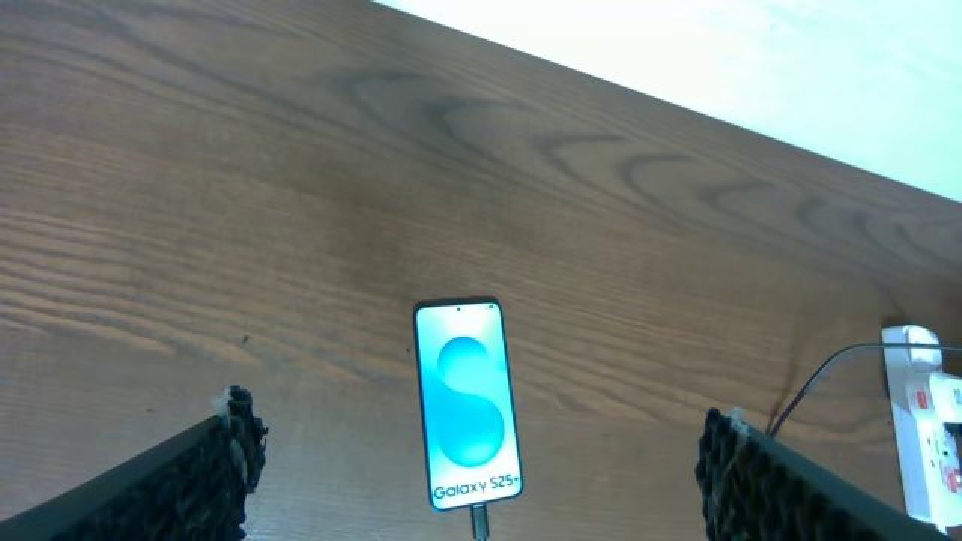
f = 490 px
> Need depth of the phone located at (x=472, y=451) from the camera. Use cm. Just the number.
38.3
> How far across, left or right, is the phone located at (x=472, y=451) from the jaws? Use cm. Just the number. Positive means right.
-1.0
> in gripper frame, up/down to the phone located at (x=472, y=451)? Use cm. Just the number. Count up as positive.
-22.4
